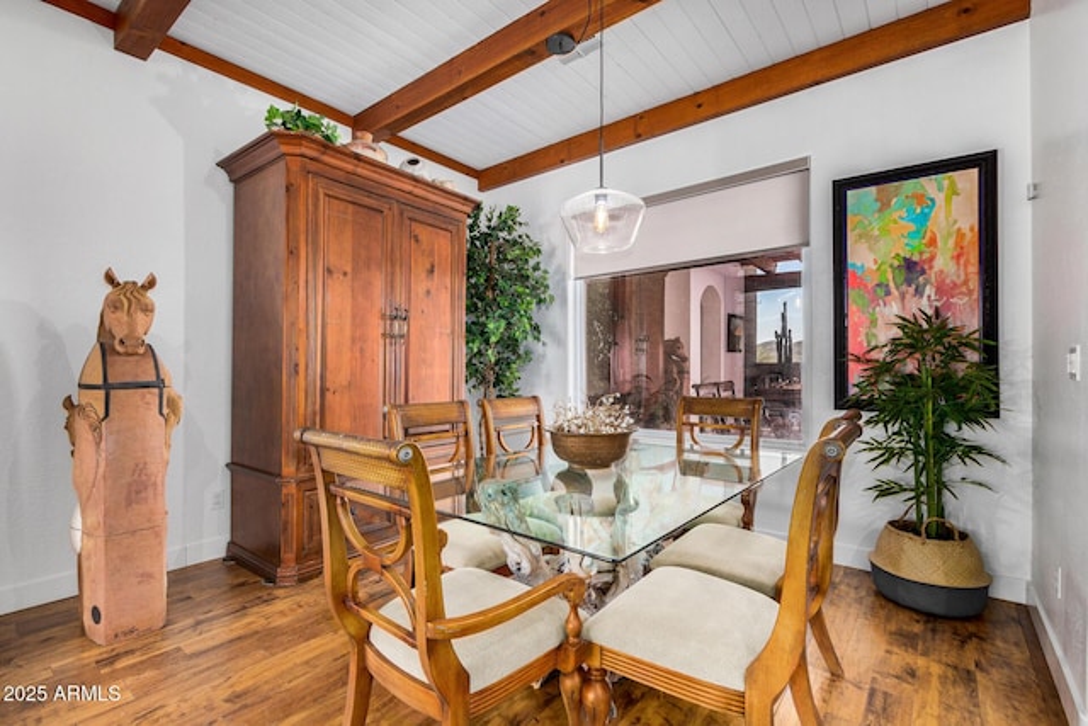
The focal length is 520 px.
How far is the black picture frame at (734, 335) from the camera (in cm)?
352.5
